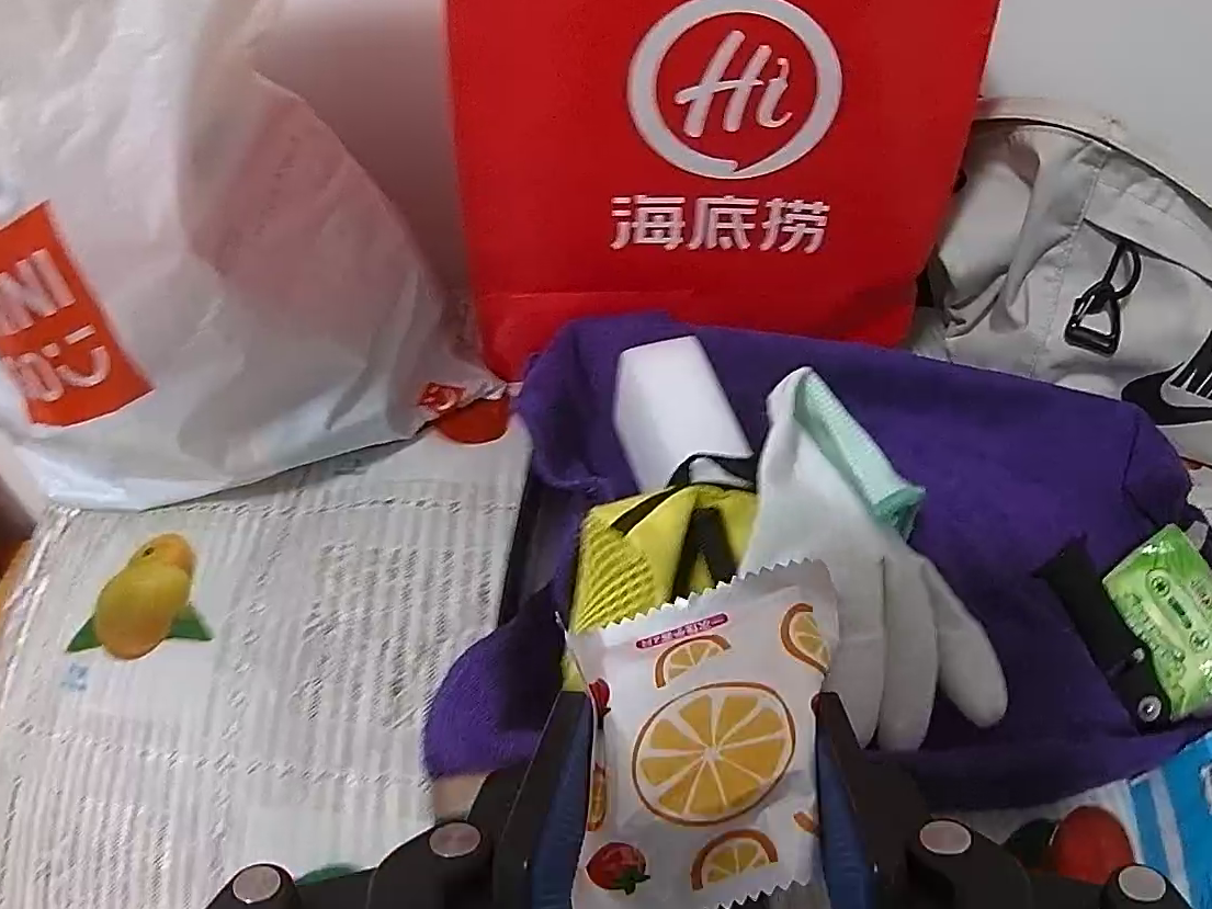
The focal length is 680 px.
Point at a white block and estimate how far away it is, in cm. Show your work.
Pixel: (675, 405)
Edges: (616, 429), (723, 390)
Size in the image = sqrt((723 - 616)**2 + (429 - 390)**2) = 114 px
Real size ~ 4.2 cm
Distance = focal length * real size / size in the image = 680 * 4.2 / 114 = 25.1 cm
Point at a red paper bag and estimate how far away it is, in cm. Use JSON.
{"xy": [708, 109], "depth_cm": 22.9}
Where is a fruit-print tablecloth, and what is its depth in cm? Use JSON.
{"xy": [269, 657], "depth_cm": 22.3}
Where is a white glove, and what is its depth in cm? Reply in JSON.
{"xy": [872, 569], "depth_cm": 21.2}
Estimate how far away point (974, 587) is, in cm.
27.7
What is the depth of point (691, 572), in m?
0.21
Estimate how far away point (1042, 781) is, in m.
0.20
